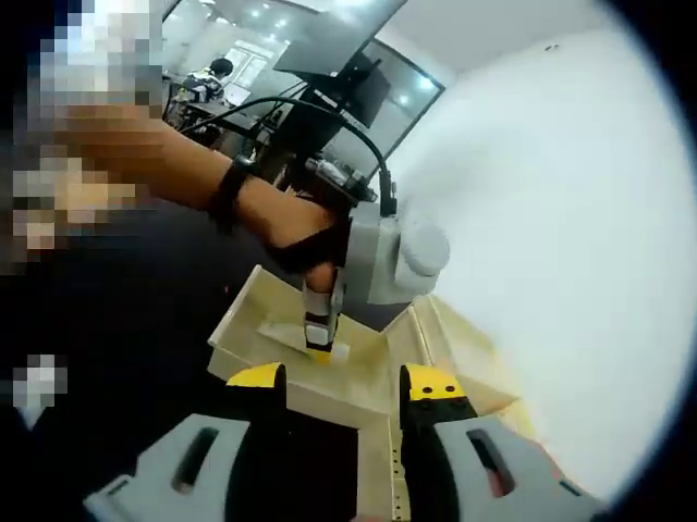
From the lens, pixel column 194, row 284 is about 23.9 centimetres away.
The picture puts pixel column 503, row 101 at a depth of 73.8 centimetres.
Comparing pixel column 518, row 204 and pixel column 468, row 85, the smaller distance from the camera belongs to pixel column 518, row 204.
